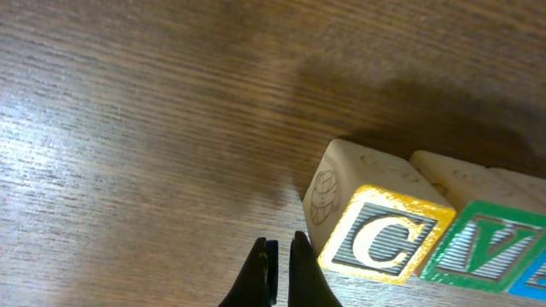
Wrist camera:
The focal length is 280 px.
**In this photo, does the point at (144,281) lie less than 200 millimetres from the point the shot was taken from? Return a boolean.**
True

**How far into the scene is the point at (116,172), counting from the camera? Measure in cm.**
9.9

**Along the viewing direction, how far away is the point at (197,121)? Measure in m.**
0.092

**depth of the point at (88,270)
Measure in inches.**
4.7

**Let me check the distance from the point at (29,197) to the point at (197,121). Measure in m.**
0.073

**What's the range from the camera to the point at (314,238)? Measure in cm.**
8.6

